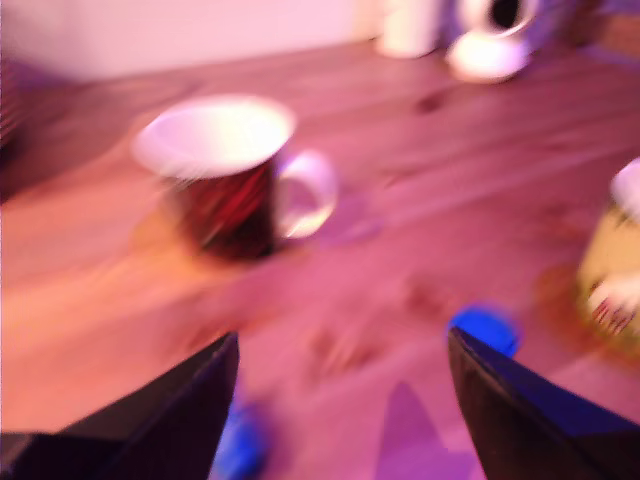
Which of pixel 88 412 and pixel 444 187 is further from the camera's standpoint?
pixel 444 187

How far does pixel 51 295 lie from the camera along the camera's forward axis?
25.8cm

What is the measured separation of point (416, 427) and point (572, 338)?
0.340 ft

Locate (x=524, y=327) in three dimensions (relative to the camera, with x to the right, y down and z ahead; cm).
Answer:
(11.1, 4.7, 24.7)

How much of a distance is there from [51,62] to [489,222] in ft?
1.491

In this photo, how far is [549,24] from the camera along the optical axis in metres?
0.555

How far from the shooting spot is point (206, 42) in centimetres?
52.6

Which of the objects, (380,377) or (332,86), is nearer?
(380,377)

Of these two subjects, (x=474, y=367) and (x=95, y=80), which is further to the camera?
(x=95, y=80)

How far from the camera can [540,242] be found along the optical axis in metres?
0.301

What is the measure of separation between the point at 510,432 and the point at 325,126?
35.3cm

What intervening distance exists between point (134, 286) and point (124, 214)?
0.072 m

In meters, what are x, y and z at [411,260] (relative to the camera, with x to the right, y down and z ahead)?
(0.058, 0.013, 0.285)

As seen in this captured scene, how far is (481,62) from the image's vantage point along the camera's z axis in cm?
49.9

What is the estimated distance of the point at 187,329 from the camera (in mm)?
242

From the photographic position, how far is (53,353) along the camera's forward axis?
229 millimetres

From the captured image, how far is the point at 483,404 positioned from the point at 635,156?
0.379 meters

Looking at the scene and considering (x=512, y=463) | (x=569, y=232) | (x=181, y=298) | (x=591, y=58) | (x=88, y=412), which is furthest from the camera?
(x=591, y=58)

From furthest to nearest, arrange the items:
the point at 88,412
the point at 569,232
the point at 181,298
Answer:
the point at 569,232 > the point at 181,298 > the point at 88,412

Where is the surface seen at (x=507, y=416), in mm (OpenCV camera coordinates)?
(39, 37, 95)

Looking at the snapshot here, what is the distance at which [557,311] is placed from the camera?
0.841 ft

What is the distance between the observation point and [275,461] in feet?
0.629

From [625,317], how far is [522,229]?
0.093 metres
